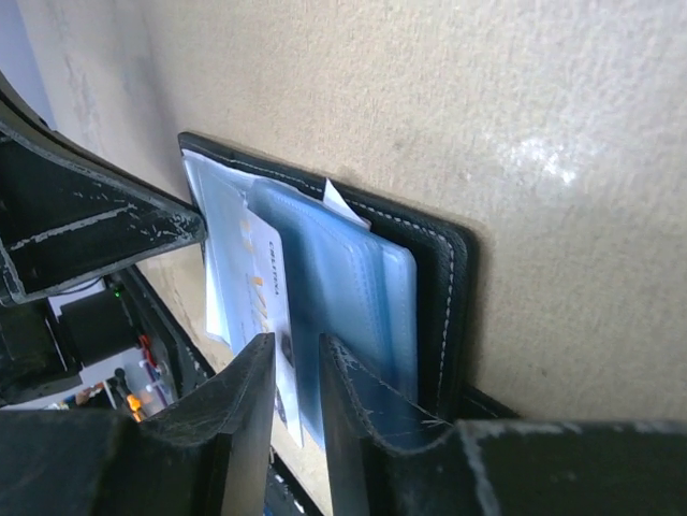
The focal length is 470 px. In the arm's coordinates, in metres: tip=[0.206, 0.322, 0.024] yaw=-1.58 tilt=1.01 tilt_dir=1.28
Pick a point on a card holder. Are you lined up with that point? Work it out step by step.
Card holder: at (439, 242)
Spot straight below the gripper: (306, 342)
Error right in the image: about 0.038 m
Error up in the image: about 0.053 m
Image right, in the arm's axes = (cos(yaw), sin(yaw)) = (cos(-1.58), sin(-1.58)) = (-0.009, -1.000)
Image up, in the arm's axes = (-sin(yaw), cos(yaw)) = (1.000, -0.009)
Move = error right * image right + error up * image up = 0.038 * (-0.009, -1.000) + 0.053 * (1.000, -0.009) = (0.053, -0.038) m
Goal = tip + move = (0.206, 0.322) + (0.053, -0.038) = (0.259, 0.284) m
Distance to move = sqrt(0.053^2 + (-0.038)^2) = 0.065 m
Lined up (within 0.02 m)? 0.065 >= 0.02, so no
